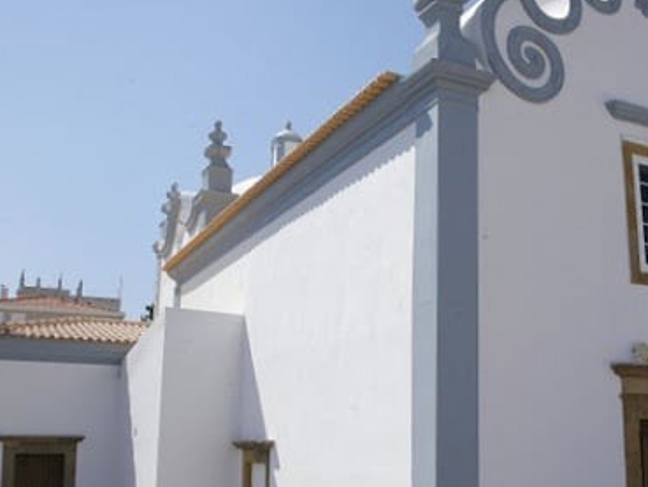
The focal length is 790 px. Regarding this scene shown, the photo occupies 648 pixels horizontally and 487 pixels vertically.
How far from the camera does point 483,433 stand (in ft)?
21.2

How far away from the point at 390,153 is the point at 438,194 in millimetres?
1144

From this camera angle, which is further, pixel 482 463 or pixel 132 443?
pixel 132 443

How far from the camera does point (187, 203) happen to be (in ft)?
56.6

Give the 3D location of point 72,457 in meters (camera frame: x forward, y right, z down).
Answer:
(13.70, -4.18, 3.61)

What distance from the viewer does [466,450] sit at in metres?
6.26

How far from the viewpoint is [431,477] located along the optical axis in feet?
20.3

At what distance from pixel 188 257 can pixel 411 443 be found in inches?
338

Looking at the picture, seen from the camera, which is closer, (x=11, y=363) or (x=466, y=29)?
(x=466, y=29)

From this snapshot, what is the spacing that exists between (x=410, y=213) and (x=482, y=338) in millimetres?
1329

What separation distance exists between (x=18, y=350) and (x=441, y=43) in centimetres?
992

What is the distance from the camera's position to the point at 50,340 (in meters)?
14.2

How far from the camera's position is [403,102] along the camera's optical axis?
294 inches

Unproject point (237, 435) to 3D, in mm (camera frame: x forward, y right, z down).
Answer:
(10575, -1126, 2542)

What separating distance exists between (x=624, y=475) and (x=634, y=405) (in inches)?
26.6

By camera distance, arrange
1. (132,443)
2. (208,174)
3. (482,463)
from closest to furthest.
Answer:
(482,463) < (132,443) < (208,174)

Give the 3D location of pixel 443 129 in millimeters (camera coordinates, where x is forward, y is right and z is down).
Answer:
(6838, 1043, -993)

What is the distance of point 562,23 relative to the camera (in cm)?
781

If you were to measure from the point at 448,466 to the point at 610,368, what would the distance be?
211cm

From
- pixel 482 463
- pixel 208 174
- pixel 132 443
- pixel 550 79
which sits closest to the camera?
pixel 482 463

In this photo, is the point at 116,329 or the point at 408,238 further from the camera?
the point at 116,329

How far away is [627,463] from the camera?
705cm

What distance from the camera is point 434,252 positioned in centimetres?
661
